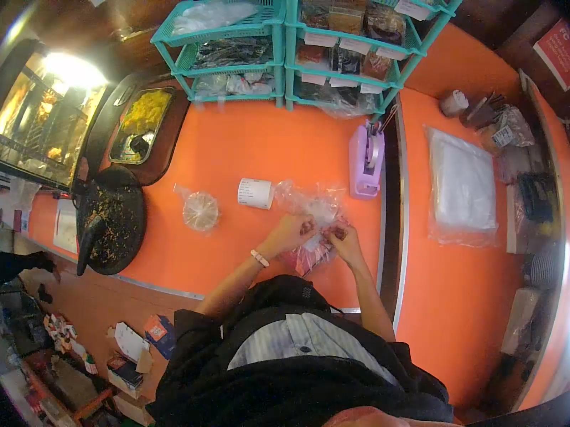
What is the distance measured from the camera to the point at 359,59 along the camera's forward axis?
46.0cm

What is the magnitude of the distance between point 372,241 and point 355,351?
41.2 cm

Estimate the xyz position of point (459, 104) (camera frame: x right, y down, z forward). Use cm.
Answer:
(54.2, -35.5, 46.1)

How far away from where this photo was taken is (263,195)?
541 mm

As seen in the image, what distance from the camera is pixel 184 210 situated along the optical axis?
0.487m

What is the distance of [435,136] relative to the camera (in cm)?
49.7

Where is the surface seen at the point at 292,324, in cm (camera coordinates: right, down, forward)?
(0.9, 15.1, 27.0)

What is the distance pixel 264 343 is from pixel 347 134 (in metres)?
0.603

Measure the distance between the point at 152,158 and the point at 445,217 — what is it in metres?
0.859

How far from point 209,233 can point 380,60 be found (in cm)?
70.5

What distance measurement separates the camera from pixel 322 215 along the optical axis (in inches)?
19.60

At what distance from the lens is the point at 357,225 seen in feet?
1.967

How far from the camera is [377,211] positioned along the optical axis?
23.56 inches

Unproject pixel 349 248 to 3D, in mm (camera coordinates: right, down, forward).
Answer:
(137, 74, 451)

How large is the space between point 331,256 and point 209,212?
313mm

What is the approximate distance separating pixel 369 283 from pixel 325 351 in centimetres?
23.6

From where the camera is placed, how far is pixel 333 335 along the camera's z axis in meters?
0.250

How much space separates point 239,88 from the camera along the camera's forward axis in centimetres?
55.6
